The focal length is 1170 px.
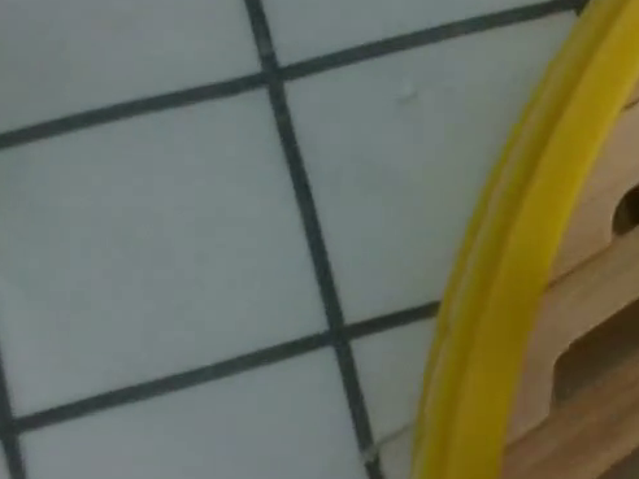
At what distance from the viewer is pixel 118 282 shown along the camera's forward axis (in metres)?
0.179

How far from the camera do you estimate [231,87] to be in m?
0.180

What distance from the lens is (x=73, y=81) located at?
7.14 inches

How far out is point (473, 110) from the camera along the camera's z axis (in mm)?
178

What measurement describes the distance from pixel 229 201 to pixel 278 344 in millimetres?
23

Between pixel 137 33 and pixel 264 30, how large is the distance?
0.061ft

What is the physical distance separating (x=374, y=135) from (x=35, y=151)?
49 millimetres

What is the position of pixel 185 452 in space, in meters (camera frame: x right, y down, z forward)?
(-0.019, 0.031, 0.176)

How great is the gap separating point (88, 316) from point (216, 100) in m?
0.037

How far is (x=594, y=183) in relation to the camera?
0.497 feet

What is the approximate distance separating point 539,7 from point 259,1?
0.043 metres

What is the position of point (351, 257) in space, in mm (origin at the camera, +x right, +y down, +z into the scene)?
(5, 3, 178)

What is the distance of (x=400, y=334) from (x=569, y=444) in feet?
0.121

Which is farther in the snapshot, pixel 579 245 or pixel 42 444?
pixel 42 444

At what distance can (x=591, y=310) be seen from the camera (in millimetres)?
149

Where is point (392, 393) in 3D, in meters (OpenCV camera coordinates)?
(0.011, 0.023, 0.176)

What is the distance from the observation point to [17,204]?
18.0 cm

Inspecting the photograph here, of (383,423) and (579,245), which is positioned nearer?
(579,245)

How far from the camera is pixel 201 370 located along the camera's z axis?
6.97 inches

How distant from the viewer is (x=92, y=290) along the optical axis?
7.04 inches
